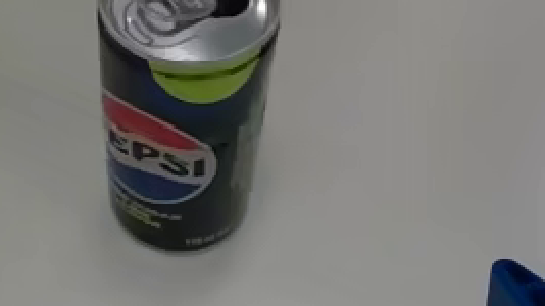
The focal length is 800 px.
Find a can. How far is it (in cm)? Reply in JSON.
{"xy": [186, 54], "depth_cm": 21.3}
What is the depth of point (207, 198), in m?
0.261
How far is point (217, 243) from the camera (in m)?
0.289
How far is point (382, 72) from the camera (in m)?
0.347
